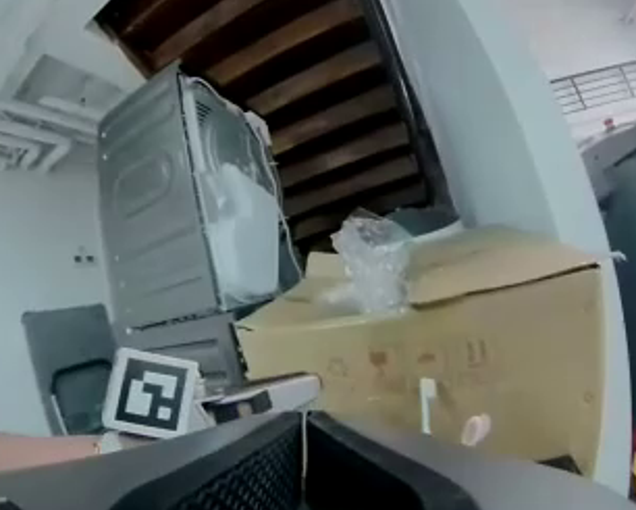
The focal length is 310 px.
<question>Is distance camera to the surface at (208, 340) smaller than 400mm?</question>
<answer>no</answer>
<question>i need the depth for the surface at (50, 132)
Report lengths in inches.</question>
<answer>Estimated at 66.9in.</answer>
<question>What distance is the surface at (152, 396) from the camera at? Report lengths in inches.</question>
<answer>About 8.7in.</answer>
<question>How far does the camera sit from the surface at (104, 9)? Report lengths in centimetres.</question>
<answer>Close to 123.6cm.</answer>
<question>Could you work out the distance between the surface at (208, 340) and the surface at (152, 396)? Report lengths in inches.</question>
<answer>Approximately 26.7in.</answer>
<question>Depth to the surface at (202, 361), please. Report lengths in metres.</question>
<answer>Depth: 0.867m.</answer>
